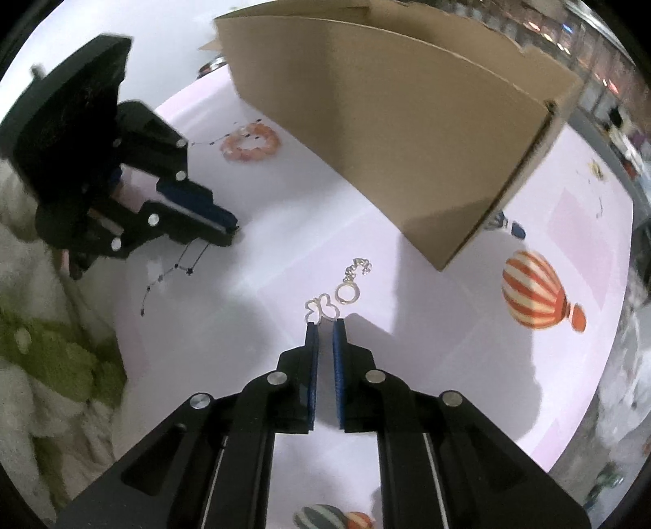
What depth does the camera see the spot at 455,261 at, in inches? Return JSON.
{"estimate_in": 5.5}
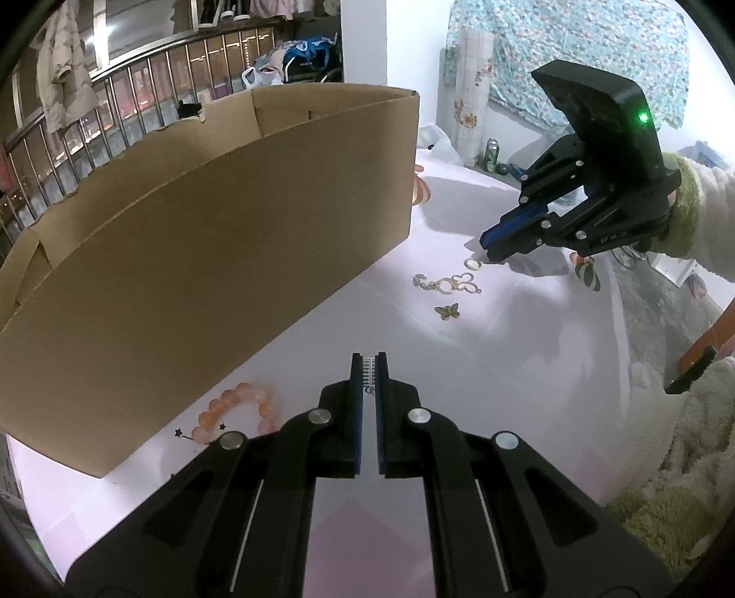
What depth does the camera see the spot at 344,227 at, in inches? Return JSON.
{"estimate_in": 6.2}
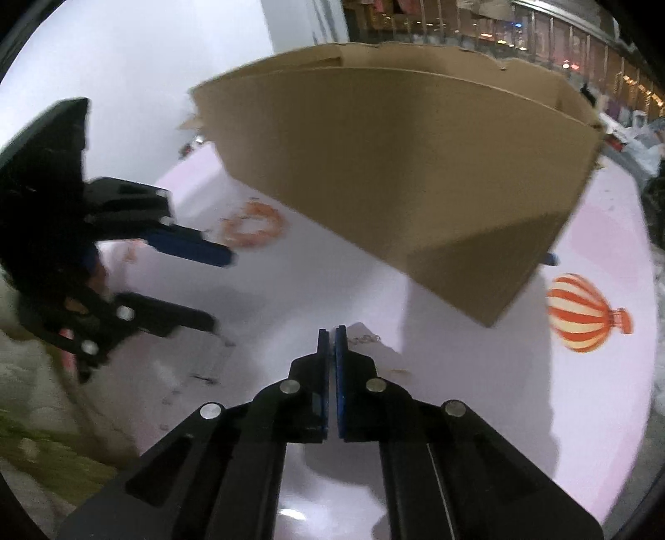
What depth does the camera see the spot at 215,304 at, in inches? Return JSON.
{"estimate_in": 6.2}
